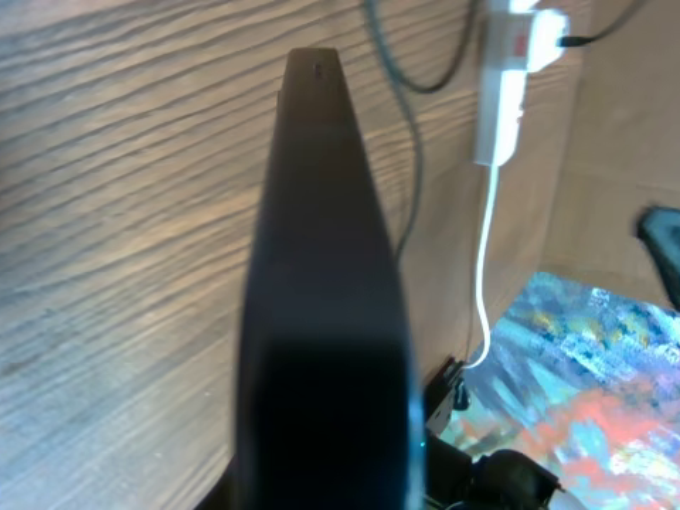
What distance is the surface at column 609, row 233 from the camera at?
Options: 56.9 centimeters | 85.0 centimeters
85.0 centimeters
For the surface at column 371, row 424 and the surface at column 607, row 74, whose distance to the camera is larger?
Options: the surface at column 607, row 74 | the surface at column 371, row 424
the surface at column 607, row 74
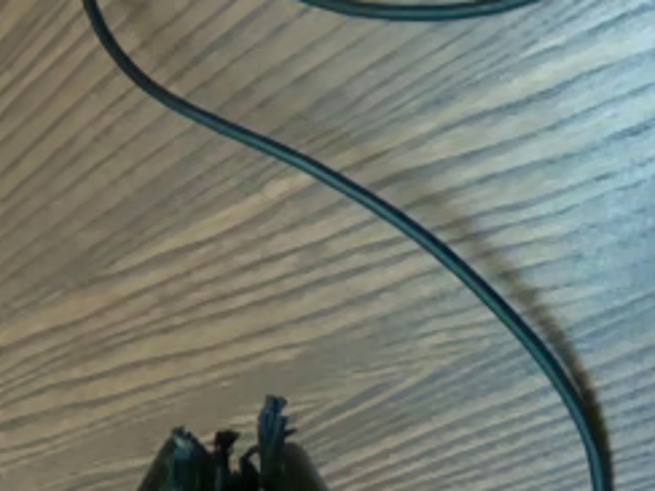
What distance is the surface at column 84, row 229 from the camera at?
Options: 33.2 centimeters | 16.4 centimeters
33.2 centimeters
For the surface at column 436, row 403 and the surface at column 84, row 331, whose distance to the camera is larger?
Options: the surface at column 84, row 331 | the surface at column 436, row 403
the surface at column 84, row 331
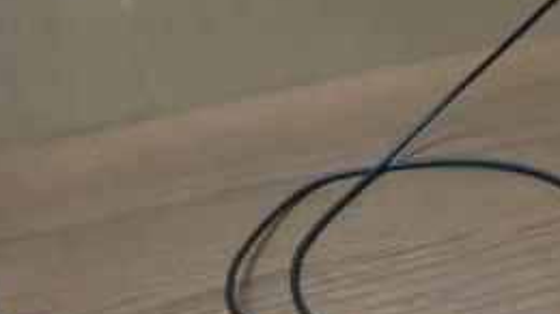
What distance is the surface at column 423, row 130 from the camera at?
Options: 51.5 centimeters | 101.9 centimeters
51.5 centimeters
For the surface at column 126, row 233 and the surface at column 188, row 65, whose distance to the camera is larger?
Options: the surface at column 126, row 233 | the surface at column 188, row 65
the surface at column 188, row 65
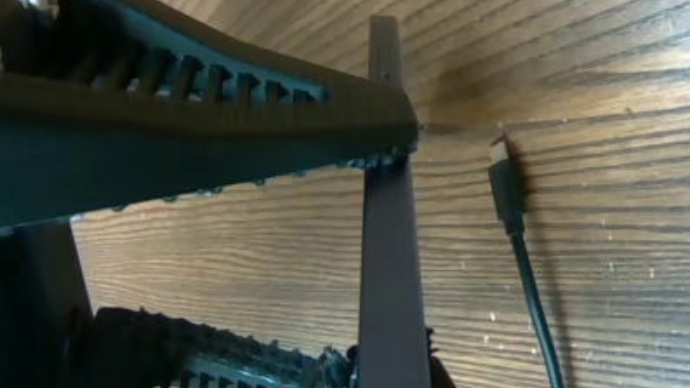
What distance is the surface at column 11, row 284 from the camera at?
Options: 12.9 centimeters | 18.8 centimeters
12.9 centimeters
For the surface at column 654, row 354 and the surface at column 99, row 119, whose distance to the camera is larger?
Options: the surface at column 654, row 354 | the surface at column 99, row 119
the surface at column 654, row 354
